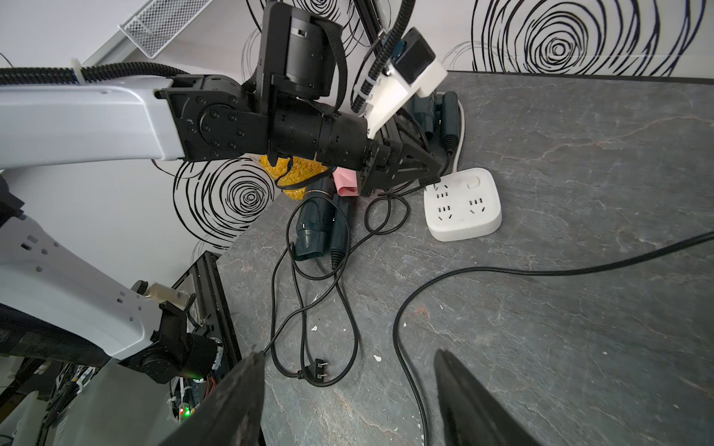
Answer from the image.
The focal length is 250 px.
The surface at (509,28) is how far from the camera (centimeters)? 47.1 centimeters
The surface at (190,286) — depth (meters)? 0.641 meters
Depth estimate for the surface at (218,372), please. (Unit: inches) 17.0 inches
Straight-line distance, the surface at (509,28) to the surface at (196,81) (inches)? 21.8 inches
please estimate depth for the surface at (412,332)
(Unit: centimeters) 32.4 centimeters
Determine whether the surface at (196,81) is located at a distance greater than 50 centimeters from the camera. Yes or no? no
